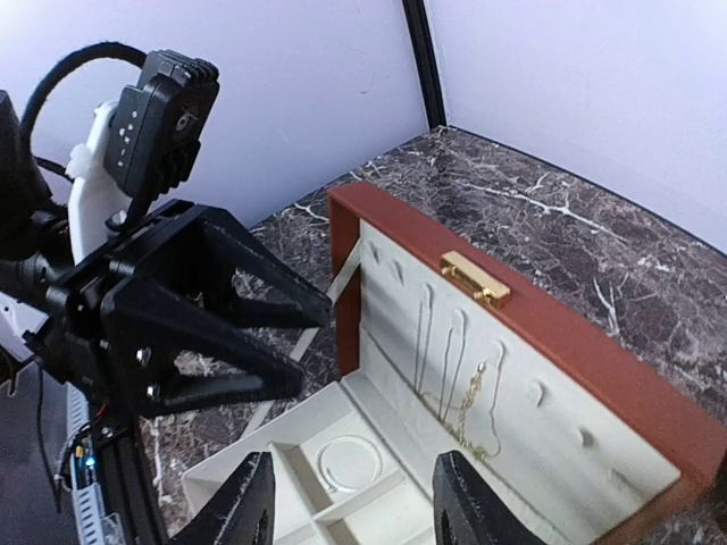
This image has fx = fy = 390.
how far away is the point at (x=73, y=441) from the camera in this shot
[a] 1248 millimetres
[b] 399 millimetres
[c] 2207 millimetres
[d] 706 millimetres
b
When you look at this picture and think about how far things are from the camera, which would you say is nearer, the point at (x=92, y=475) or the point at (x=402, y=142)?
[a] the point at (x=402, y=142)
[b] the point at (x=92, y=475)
b
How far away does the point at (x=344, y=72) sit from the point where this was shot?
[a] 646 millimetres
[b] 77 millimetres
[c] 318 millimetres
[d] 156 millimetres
a
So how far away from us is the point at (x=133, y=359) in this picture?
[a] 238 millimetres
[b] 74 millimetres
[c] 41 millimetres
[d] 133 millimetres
d
